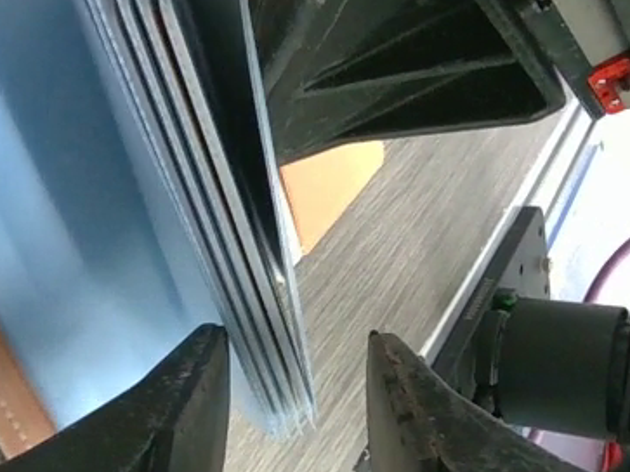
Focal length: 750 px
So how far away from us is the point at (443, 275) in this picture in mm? Maybe 333 millimeters.
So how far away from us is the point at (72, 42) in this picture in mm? Maybe 139 millimeters.
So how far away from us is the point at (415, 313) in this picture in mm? Maybe 307 millimeters.
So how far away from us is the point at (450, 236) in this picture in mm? Maybe 336 millimeters.
